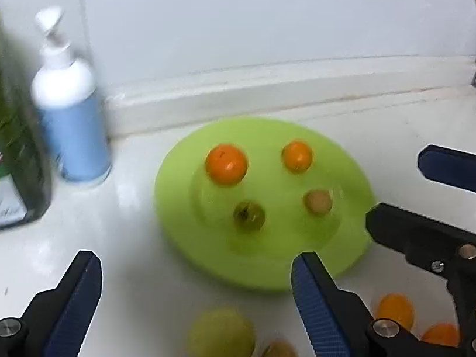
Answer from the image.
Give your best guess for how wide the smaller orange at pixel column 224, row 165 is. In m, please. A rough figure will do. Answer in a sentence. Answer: The estimated width of the smaller orange at pixel column 224, row 165 is 0.04 m.
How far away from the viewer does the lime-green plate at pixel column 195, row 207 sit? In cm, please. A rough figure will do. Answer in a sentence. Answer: Measured from the camera, the lime-green plate at pixel column 195, row 207 is 34 cm away.
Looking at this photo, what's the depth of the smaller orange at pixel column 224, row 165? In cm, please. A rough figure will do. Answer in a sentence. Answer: The distance between the lens and the smaller orange at pixel column 224, row 165 is 35 cm.
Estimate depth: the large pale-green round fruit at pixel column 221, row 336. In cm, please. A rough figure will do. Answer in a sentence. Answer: The distance between the lens and the large pale-green round fruit at pixel column 221, row 336 is 22 cm.
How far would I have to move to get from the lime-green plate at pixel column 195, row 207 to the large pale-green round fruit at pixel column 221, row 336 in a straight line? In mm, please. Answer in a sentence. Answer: Between the lime-green plate at pixel column 195, row 207 and the large pale-green round fruit at pixel column 221, row 336, the distance is 143 mm.
